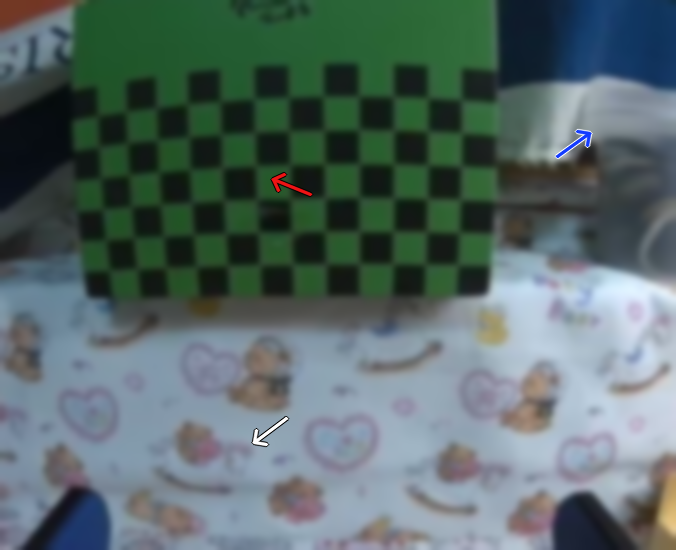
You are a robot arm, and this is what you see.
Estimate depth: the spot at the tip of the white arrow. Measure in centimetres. 24 centimeters
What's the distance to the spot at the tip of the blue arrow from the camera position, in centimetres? 27 centimeters
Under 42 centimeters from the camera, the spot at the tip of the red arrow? Yep
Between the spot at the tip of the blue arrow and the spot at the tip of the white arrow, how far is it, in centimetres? 25 centimeters
